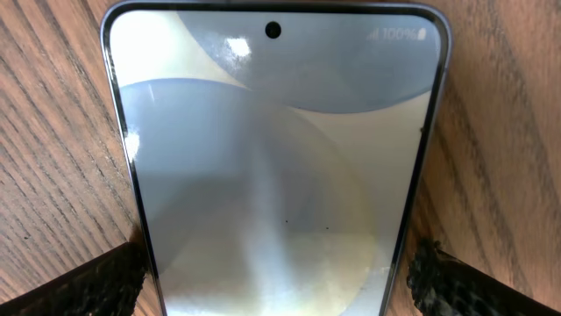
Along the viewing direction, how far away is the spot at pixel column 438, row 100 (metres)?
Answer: The depth is 0.074 metres.
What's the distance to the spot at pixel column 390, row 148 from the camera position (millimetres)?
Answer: 80 millimetres from the camera.
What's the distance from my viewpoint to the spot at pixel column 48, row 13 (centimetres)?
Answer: That's 6.8 centimetres.
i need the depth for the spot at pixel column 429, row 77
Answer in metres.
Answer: 0.071 metres.
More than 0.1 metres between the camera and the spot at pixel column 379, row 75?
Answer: no
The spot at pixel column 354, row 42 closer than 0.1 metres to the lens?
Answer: yes
